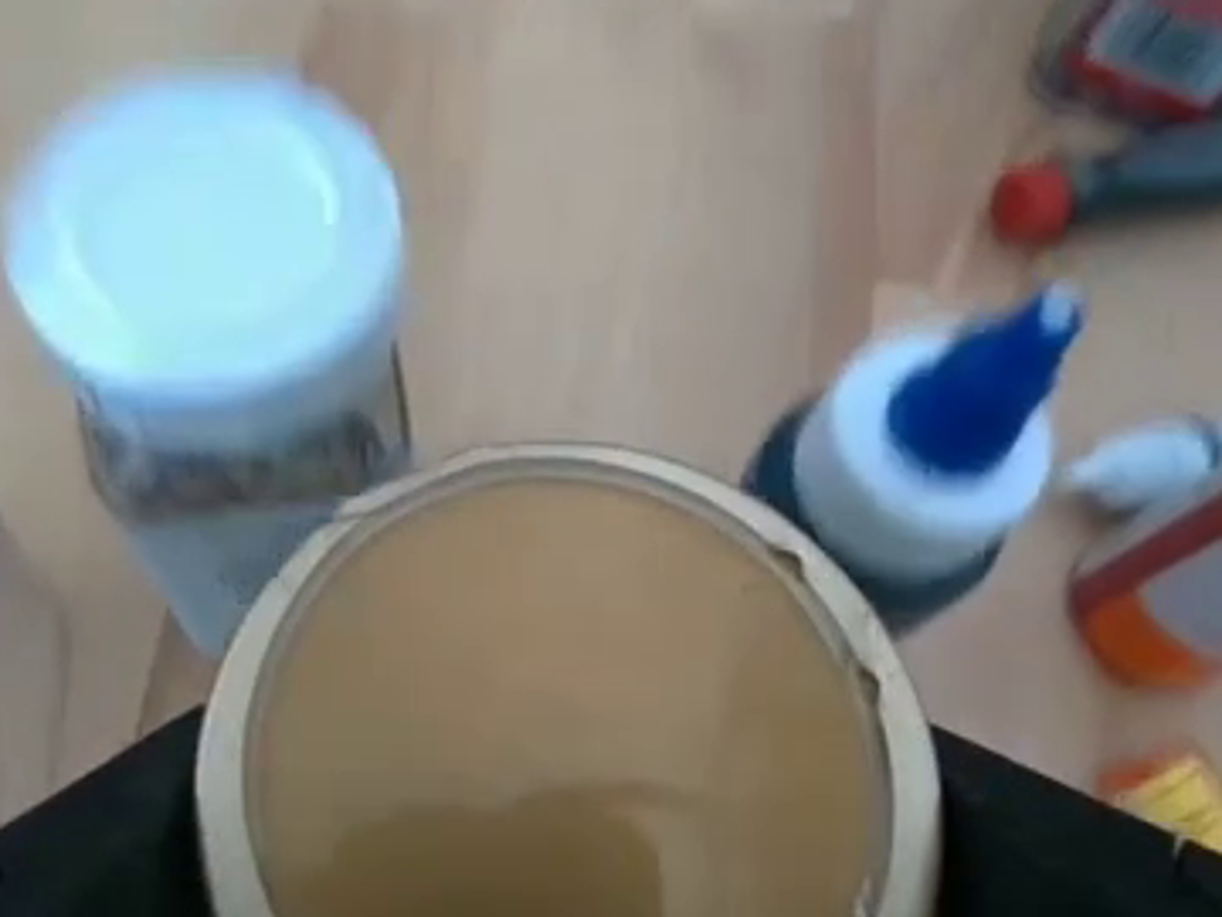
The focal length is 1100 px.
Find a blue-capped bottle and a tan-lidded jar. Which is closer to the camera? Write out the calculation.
Blue-capped bottle: at (935, 463), depth ≈ 12.8 cm
Tan-lidded jar: at (565, 799), depth ≈ 8.7 cm
Comparison: 8.7 < 12.8
Closer to the camera: tan-lidded jar
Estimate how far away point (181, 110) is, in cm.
13.0
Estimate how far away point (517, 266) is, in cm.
25.1
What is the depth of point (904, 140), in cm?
26.7
